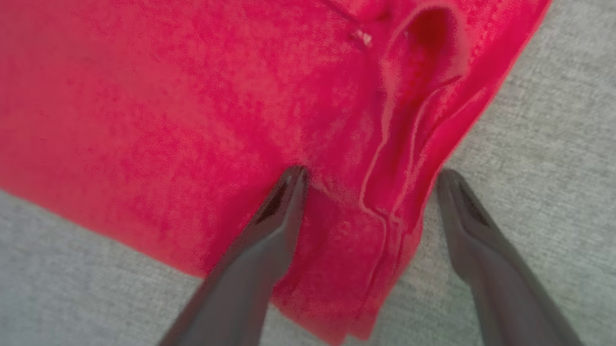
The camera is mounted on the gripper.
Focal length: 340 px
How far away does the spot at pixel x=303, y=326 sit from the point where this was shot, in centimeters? Roughly 10.7 cm from the viewpoint.
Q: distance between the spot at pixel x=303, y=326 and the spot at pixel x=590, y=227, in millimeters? That's roughly 85 mm.
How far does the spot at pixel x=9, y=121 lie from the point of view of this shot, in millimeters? That's 113 mm.
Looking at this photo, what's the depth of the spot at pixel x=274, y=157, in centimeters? Somewhere near 9.7 cm.
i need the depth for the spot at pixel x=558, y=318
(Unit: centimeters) Maybe 5.8 cm.
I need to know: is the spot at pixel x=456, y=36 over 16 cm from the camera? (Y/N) N
